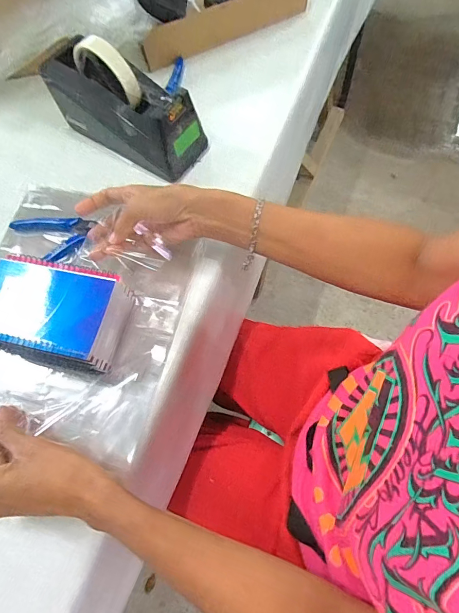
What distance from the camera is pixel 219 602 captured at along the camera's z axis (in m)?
0.276

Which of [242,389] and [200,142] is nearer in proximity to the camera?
[200,142]

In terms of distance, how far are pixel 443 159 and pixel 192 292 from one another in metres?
1.350

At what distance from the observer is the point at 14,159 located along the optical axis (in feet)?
1.755

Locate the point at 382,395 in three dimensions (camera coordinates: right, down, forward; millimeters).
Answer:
(114, 67, 287)

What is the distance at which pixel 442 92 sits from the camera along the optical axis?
1474 mm

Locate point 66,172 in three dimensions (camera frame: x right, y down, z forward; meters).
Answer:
(-0.220, -0.181, 0.519)

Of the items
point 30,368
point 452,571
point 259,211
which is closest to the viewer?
point 452,571

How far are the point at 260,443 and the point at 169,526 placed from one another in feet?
0.966

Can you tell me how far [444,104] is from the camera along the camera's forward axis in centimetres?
147.1

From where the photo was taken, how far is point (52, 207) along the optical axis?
462 mm

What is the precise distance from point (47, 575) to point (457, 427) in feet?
1.169

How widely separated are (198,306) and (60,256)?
17.8cm

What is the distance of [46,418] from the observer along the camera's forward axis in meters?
0.380

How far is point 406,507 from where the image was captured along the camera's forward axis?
217 millimetres

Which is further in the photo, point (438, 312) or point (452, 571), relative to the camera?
point (438, 312)

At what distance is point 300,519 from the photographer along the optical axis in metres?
0.415

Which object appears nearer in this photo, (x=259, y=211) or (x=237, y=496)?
(x=259, y=211)

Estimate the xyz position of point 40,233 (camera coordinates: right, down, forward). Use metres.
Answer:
(-0.235, -0.091, 0.478)

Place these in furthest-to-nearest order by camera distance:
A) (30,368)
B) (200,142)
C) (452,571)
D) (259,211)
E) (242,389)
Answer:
1. (242,389)
2. (200,142)
3. (30,368)
4. (259,211)
5. (452,571)

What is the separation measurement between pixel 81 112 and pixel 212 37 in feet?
0.786

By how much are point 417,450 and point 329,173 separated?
1323 millimetres

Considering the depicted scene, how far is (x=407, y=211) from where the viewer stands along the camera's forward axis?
1357 mm
